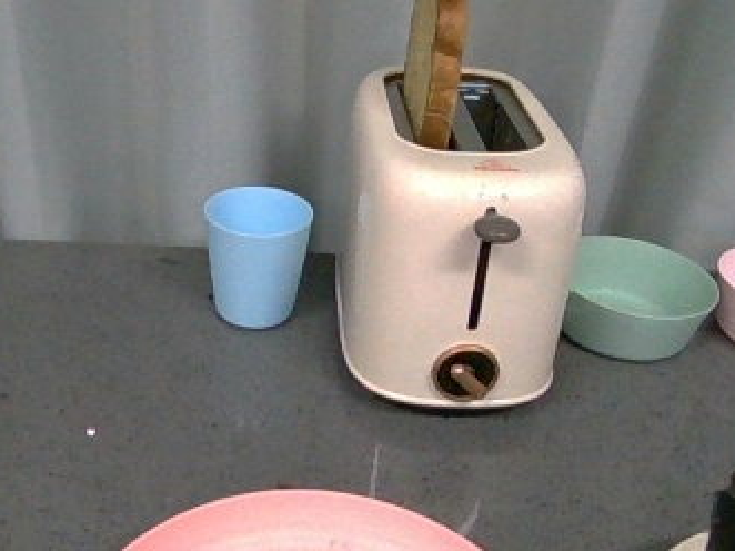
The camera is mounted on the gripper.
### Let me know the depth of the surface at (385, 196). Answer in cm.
50.2

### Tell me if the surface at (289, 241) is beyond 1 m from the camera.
no

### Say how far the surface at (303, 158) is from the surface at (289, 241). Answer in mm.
158

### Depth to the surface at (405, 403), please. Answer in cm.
57.2

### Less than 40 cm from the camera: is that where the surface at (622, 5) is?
no

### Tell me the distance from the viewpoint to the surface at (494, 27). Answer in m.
0.689

